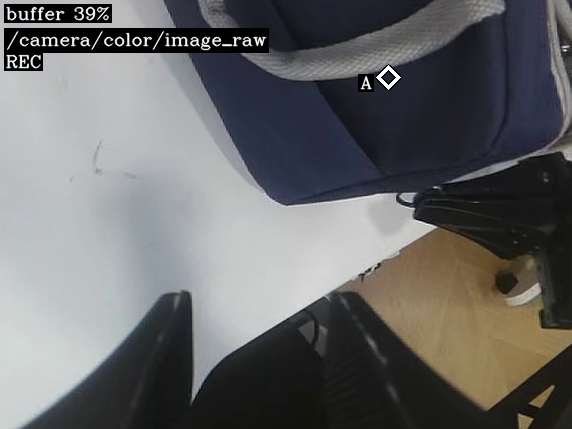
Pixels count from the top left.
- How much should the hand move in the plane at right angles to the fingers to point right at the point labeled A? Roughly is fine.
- Slide 6 cm right and 3 cm up.
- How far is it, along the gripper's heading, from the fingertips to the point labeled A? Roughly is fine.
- About 15 cm, forward only.
